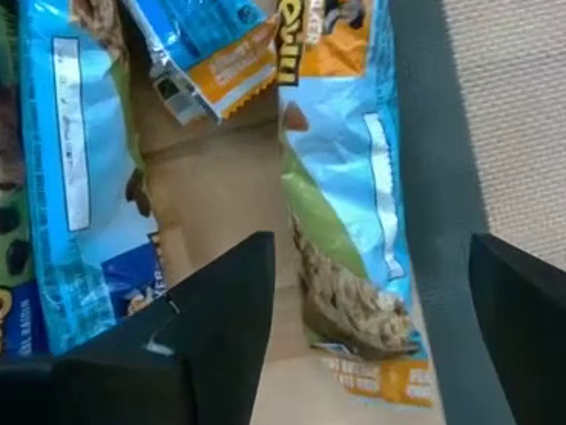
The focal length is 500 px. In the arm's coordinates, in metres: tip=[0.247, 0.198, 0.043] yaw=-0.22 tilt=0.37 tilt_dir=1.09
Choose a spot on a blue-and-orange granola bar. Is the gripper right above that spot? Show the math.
Blue-and-orange granola bar: pixel (347, 149)
Where the gripper would land: (363, 244)
Offset right in the image ≈ -0.004 m
Offset up in the image ≈ 0.024 m
Image right, in the arm's axes = (cos(yaw), sin(yaw)) = (cos(-0.22), sin(-0.22)) = (0.976, -0.218)
Image up, in the arm's axes = (-sin(yaw), cos(yaw)) = (0.218, 0.976)
Move = offset right * image right + offset up * image up = -0.004 * (0.976, -0.218) + 0.024 * (0.218, 0.976) = (0.001, 0.024) m
Goal = tip + move = (0.247, 0.198) + (0.001, 0.024) = (0.248, 0.222) m
Length of the move = sqrt(0.001^2 + 0.024^2) = 0.024 m
Lined up (within 0.02 m)? 0.024 >= 0.02, so no
